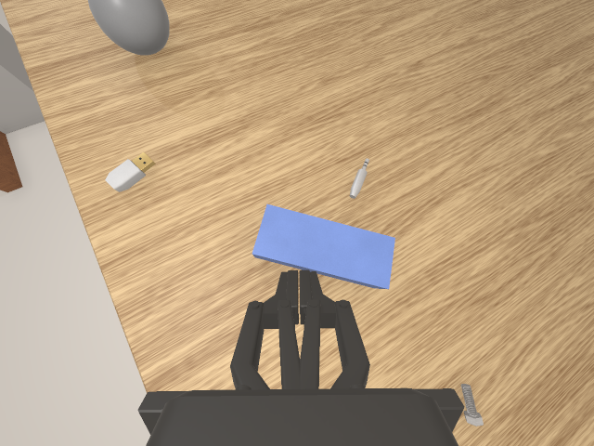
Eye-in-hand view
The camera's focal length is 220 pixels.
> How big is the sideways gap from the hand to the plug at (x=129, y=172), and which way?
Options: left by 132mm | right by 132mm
left by 132mm
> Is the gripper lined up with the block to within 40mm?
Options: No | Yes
Yes
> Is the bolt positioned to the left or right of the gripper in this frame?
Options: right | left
right
